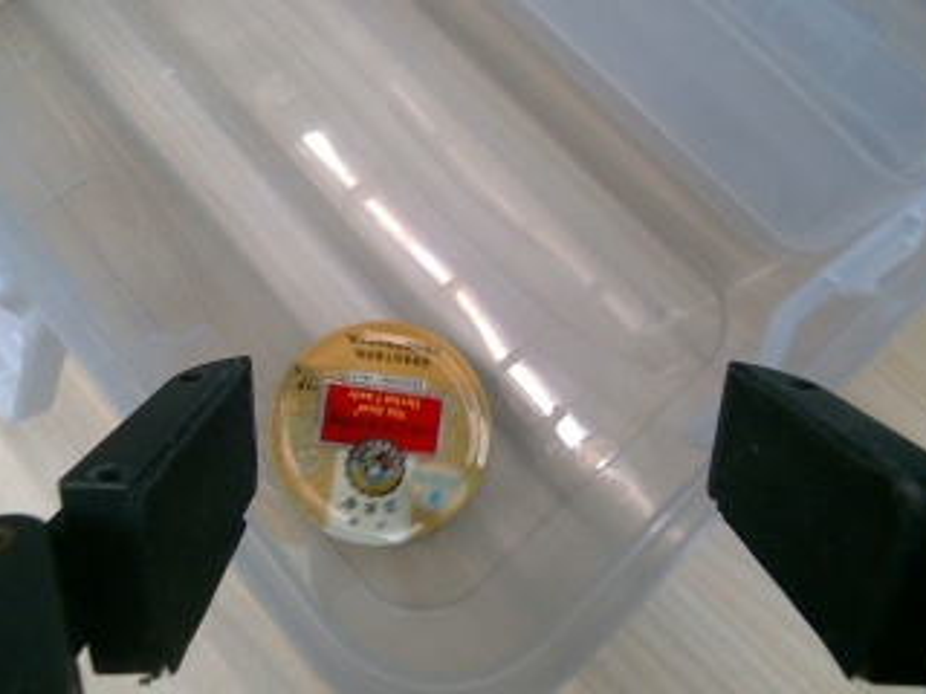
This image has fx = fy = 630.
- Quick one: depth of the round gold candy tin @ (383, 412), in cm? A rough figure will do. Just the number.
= 20
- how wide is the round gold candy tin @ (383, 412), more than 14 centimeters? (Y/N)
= N.
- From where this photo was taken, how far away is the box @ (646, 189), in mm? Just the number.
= 261
